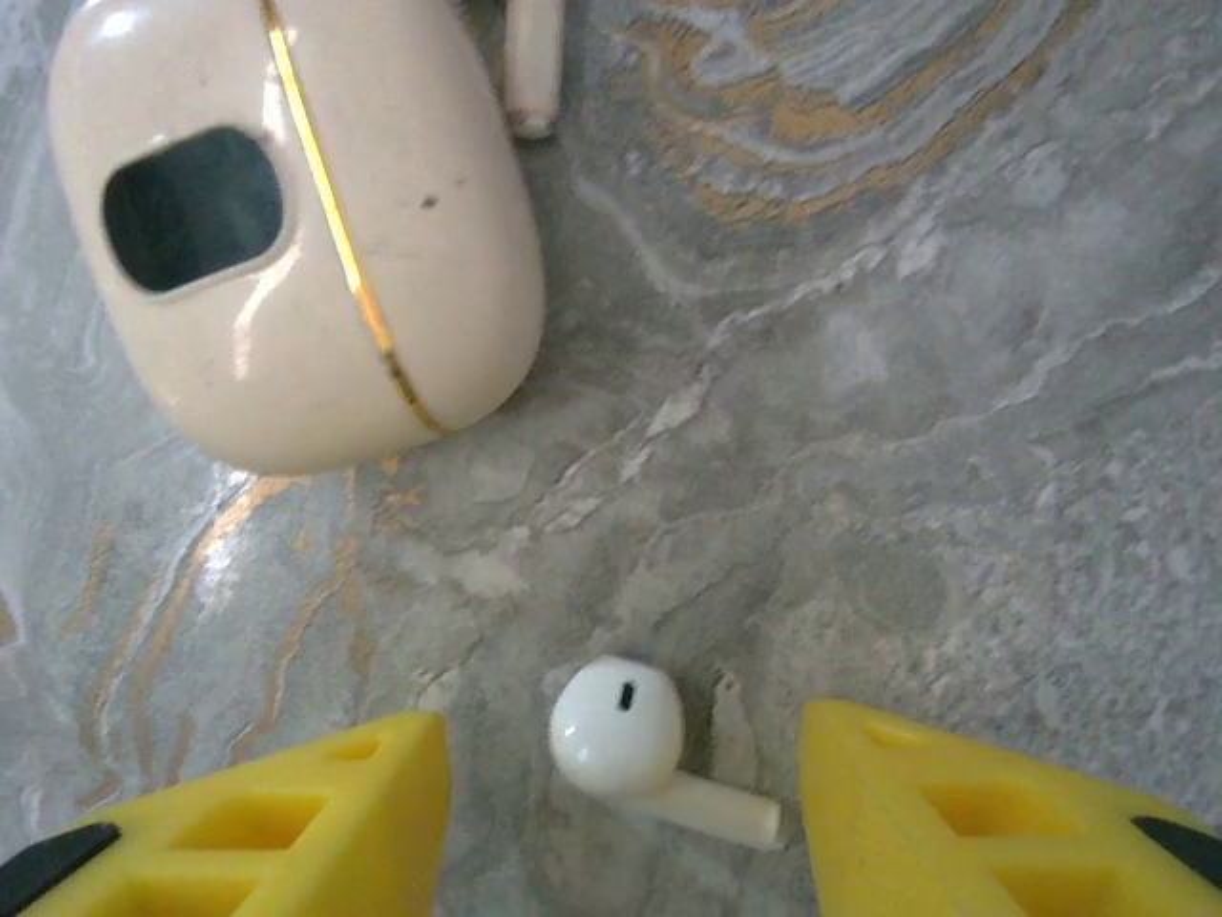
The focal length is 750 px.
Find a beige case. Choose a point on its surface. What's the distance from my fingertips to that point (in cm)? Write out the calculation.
Where the fingertips would meet: at (621, 741), depth ≈ 9.3 cm
Beige case: at (384, 325), depth ≈ 7.0 cm
Forward = object depth − fingertip depth = 7.0 − 9.3 = -2.3 cm
Right of the fingertips ≈ -2.2 cm
Down from the fingertips ≈ -4.8 cm
Straight-line distance = √(forward² + right² + down²) = √((-2.3)² + (-2.2)² + (-4.8)²) = 5.8 cm
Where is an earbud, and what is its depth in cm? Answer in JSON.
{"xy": [617, 717], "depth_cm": 8.8}
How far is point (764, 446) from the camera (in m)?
0.091
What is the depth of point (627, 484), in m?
0.093
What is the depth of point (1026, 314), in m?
0.086
